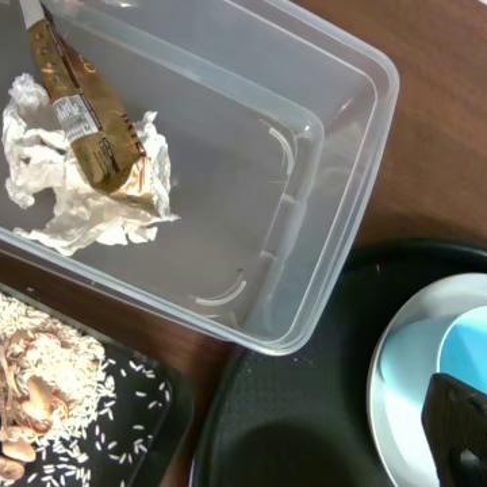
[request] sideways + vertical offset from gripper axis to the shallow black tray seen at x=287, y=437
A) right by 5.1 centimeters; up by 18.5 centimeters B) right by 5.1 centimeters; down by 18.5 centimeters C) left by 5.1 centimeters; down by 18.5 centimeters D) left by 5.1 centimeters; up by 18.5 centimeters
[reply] B
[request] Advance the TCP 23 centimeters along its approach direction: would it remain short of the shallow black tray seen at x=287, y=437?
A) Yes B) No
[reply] B
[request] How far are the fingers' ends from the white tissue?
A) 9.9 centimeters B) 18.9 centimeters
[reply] B
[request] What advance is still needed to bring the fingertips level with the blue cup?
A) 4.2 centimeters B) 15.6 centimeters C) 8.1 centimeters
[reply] B
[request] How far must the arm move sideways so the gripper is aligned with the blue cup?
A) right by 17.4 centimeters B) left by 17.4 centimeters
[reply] A
